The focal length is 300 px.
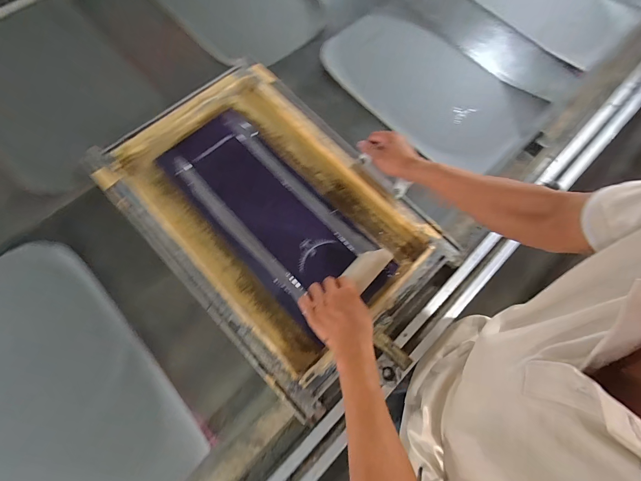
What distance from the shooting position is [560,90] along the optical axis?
854mm

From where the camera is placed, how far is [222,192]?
2.044ft

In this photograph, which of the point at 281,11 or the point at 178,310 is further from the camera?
the point at 281,11

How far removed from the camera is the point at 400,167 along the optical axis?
1.832 ft

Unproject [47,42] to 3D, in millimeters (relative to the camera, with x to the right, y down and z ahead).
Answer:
(-647, -468, 712)

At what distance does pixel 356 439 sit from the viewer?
350mm

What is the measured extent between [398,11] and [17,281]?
106.1cm

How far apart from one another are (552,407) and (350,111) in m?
0.70

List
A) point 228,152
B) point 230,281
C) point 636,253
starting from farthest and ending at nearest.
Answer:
1. point 228,152
2. point 230,281
3. point 636,253

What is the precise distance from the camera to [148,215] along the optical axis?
566 millimetres

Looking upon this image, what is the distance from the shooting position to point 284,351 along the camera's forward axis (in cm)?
53.8

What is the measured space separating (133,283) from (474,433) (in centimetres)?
57.7

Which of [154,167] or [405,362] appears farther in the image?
[154,167]

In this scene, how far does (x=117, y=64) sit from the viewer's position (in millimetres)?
760

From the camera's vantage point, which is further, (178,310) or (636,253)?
(178,310)

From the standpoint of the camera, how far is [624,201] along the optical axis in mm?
291

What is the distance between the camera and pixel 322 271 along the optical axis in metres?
0.59

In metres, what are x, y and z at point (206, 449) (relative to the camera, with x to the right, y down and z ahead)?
(-0.181, 0.331, 0.477)

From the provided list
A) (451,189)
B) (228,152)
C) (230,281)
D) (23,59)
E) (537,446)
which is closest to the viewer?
(537,446)

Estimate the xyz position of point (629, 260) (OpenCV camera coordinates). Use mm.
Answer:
(267, 17, 259)

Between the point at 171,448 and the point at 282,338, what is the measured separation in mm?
242

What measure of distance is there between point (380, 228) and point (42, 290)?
0.64 meters

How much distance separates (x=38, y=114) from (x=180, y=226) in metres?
0.60
